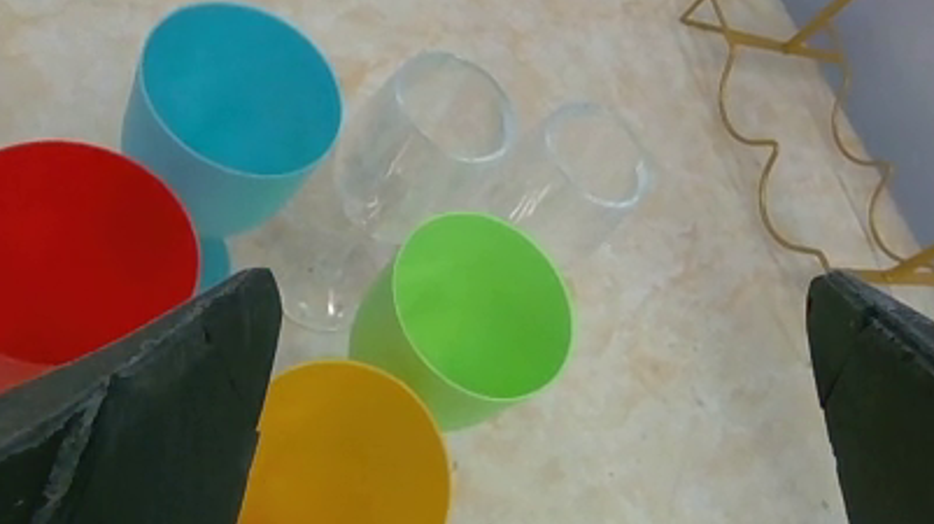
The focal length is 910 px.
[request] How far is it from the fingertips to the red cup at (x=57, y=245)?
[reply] About 26.4 cm from the red cup at (x=57, y=245).
